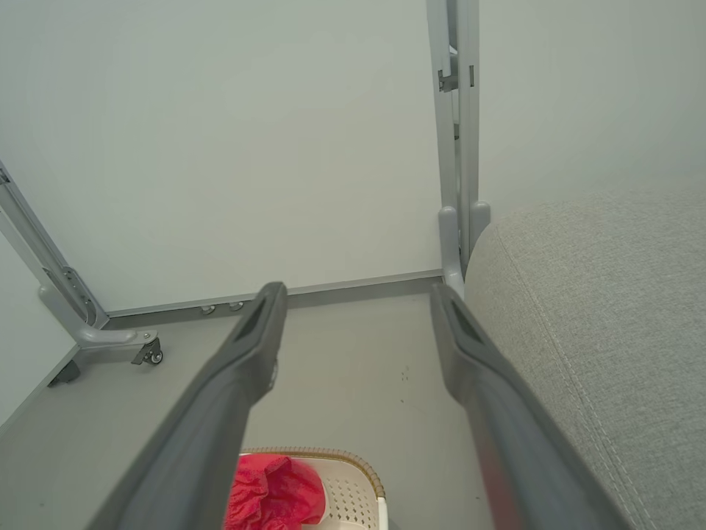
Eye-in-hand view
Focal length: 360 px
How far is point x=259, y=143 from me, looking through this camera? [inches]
28.5 in
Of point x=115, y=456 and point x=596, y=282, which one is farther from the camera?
point x=115, y=456
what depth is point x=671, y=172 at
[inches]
28.0 in
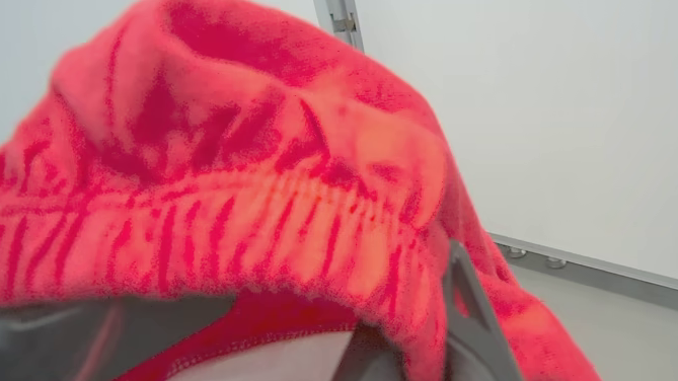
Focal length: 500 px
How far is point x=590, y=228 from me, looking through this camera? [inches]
31.1 in
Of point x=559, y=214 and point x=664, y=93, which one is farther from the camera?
point x=559, y=214
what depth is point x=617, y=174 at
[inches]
28.1 in
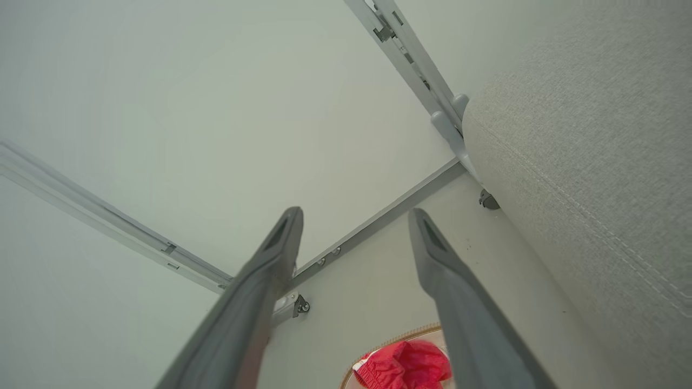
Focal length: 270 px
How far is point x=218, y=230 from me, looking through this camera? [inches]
36.7 in
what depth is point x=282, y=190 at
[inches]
33.5 in
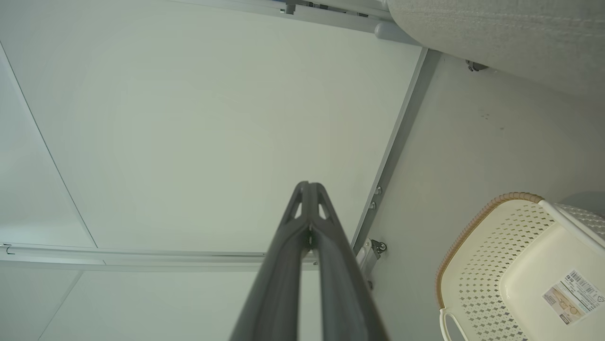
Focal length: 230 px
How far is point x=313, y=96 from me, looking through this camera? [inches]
28.8 in
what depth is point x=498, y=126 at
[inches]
20.1 in
